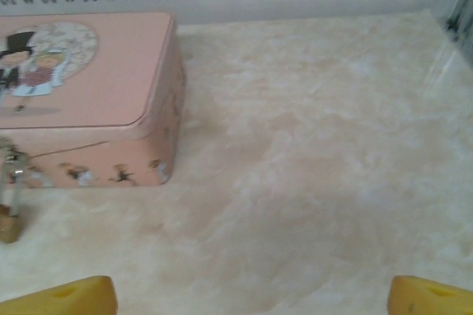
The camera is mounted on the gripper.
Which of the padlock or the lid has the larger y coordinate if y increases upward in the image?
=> the lid
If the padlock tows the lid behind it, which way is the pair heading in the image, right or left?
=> left
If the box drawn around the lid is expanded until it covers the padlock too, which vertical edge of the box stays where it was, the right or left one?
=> right
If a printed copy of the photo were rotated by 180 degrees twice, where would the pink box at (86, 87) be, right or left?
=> left
